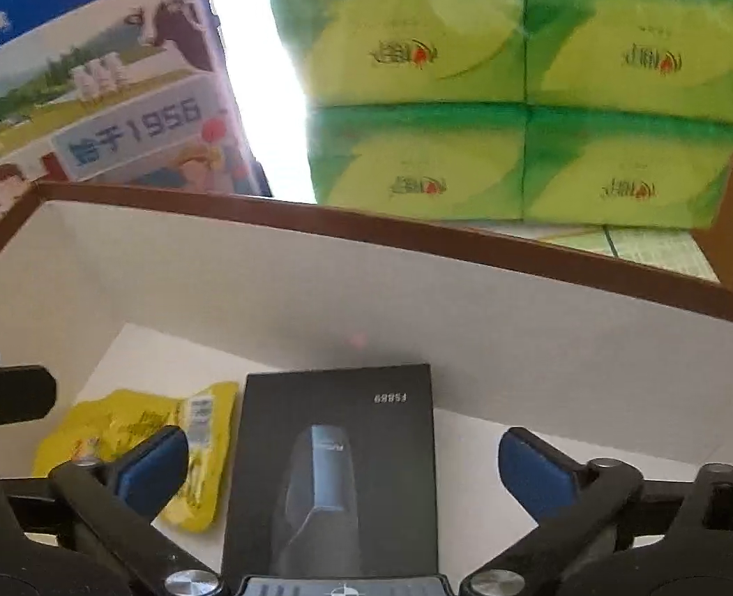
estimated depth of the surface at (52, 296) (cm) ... 25
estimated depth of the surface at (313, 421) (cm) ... 20
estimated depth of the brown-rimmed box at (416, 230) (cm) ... 17
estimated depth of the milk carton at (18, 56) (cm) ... 19
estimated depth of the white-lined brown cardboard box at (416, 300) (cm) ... 19
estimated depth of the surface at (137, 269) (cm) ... 25
